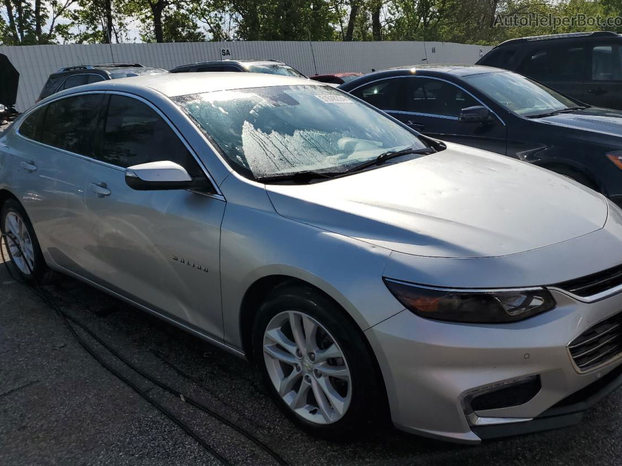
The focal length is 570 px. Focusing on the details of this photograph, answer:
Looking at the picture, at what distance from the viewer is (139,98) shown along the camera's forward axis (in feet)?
10.9

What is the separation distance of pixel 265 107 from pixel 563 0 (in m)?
52.2

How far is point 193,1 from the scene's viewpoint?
30257 mm

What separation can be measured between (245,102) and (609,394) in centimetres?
228

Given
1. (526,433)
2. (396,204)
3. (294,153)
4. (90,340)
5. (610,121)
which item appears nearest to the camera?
(526,433)

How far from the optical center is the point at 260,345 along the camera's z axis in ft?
8.62

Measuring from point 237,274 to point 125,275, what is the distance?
1040mm

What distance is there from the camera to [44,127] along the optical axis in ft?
13.6

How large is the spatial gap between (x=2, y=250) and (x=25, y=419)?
266cm

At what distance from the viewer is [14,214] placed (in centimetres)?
447

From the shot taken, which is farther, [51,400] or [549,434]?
[51,400]

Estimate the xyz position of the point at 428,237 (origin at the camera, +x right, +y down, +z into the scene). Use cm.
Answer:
(45, 2, 221)

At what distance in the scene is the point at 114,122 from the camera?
3.50m

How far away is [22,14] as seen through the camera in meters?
27.5

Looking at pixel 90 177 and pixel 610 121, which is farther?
pixel 610 121

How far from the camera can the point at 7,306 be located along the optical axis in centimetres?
421

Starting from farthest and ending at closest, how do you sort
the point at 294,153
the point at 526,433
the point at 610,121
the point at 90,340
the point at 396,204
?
the point at 610,121, the point at 90,340, the point at 294,153, the point at 396,204, the point at 526,433

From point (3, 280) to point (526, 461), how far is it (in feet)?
13.8

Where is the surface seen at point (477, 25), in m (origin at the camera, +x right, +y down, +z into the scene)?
(12.45, -15.50, 42.92)

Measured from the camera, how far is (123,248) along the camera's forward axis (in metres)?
3.26

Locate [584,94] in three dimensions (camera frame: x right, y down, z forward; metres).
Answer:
(3.49, -1.77, 7.31)

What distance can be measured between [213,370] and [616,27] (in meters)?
41.2
